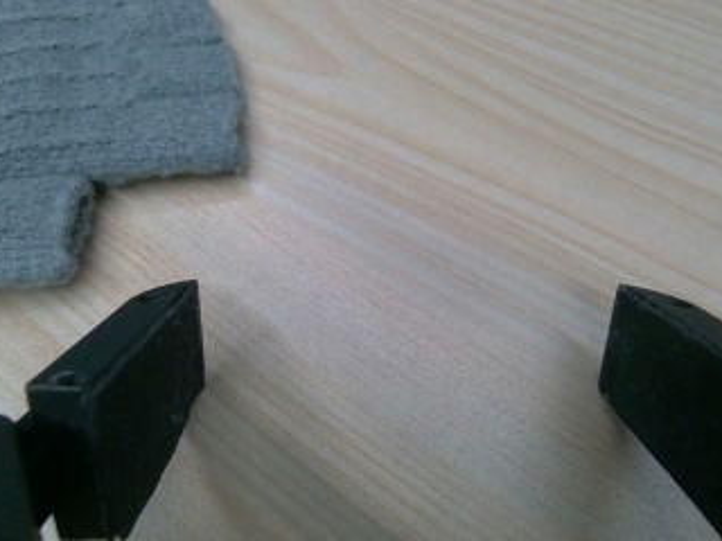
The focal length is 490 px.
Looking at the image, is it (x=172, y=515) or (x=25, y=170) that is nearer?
(x=172, y=515)

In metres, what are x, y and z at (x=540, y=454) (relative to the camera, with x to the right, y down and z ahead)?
(0.035, 0.036, 0.095)

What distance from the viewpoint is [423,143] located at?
0.134 metres

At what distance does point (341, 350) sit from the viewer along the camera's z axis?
10.5cm

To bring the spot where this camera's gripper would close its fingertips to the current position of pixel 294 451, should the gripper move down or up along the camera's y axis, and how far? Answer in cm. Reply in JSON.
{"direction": "down", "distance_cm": 2.9}

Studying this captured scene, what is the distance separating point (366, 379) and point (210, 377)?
0.032 metres

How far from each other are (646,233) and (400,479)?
0.273ft

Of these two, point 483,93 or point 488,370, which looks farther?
point 483,93

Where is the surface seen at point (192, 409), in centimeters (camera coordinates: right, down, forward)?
(-3.4, 2.8, 9.8)

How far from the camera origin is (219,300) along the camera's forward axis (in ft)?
0.360

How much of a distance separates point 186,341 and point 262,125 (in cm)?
7.7

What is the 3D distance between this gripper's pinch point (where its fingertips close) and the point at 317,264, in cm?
1.9

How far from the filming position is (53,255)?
10.7 cm

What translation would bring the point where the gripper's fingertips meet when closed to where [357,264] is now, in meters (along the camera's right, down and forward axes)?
(-0.008, -0.008, 0.002)

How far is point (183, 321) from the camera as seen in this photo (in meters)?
0.078

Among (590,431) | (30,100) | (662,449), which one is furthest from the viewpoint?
(30,100)

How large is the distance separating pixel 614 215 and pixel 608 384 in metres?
0.047

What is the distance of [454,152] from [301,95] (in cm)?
4.7

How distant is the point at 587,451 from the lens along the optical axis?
0.096 metres

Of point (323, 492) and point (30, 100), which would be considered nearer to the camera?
point (323, 492)

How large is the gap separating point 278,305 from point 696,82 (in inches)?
5.44

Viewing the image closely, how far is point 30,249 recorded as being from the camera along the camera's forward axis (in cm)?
10.7

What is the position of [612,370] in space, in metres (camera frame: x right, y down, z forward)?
(0.046, 0.018, 0.090)

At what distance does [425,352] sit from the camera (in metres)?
0.105

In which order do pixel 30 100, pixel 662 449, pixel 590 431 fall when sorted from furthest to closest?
pixel 30 100 > pixel 590 431 > pixel 662 449

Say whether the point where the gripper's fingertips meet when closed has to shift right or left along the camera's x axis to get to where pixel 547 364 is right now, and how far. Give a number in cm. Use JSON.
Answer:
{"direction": "right", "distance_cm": 3.2}

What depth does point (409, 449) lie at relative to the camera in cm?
9.5
